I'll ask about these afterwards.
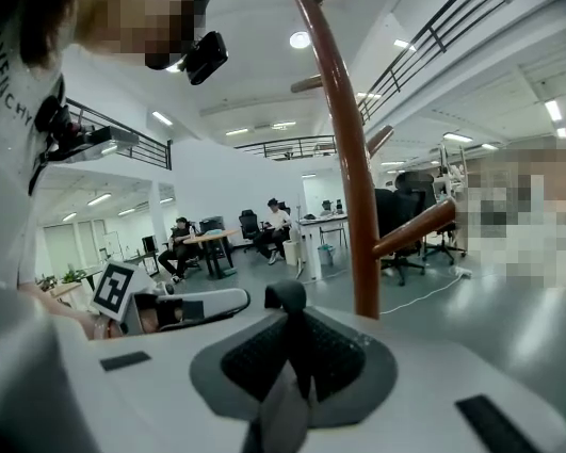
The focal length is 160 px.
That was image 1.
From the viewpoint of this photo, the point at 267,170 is 4.81 metres away.
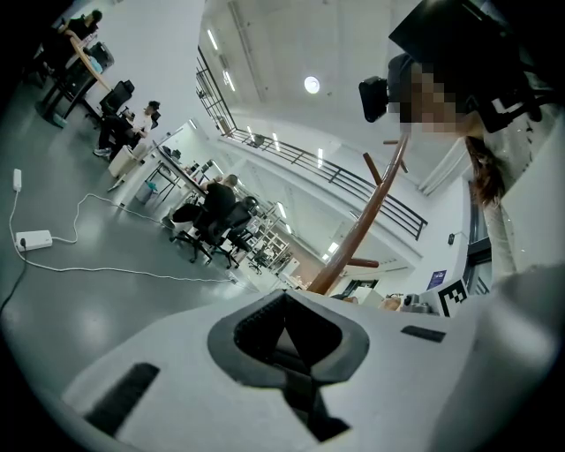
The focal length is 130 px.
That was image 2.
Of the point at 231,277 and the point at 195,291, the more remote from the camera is the point at 231,277.
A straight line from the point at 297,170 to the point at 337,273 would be 3.66 metres long.
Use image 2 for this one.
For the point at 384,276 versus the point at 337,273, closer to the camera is the point at 337,273.
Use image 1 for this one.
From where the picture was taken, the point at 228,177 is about 4.73 metres away.
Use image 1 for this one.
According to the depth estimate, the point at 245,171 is 4.76 metres from the camera.
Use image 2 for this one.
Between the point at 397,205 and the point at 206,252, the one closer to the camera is the point at 206,252.
